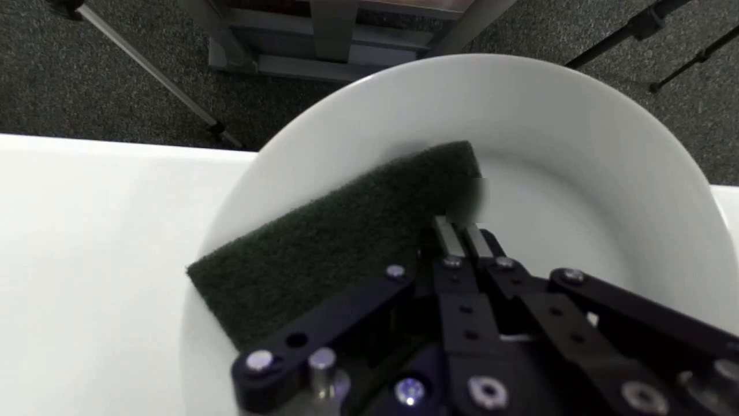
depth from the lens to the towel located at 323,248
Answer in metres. 0.165 m
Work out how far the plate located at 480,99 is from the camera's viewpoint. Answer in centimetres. 16.0 cm
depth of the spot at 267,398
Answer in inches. 3.1 in
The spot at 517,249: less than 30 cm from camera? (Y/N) Y
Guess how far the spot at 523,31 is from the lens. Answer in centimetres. 106.9 cm
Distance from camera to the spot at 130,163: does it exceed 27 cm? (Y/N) N
